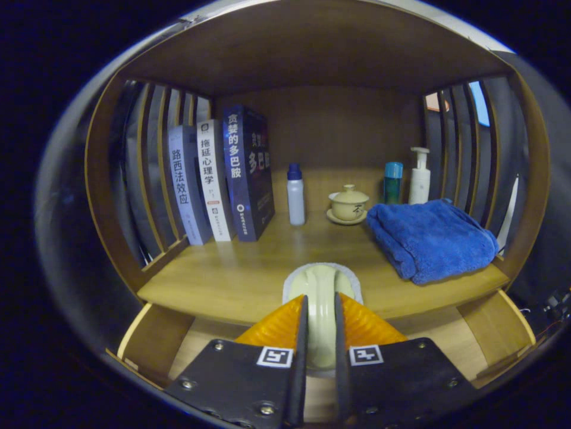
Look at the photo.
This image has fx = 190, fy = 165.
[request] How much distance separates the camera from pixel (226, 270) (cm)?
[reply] 26.1 centimeters
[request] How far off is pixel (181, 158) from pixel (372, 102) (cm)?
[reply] 43.0 centimeters
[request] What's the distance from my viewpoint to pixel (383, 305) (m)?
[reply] 0.162 meters
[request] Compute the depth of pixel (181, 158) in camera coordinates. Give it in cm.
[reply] 28.6 centimeters
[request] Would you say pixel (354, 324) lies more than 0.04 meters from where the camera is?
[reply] Yes
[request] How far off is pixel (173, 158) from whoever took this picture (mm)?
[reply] 287 millimeters
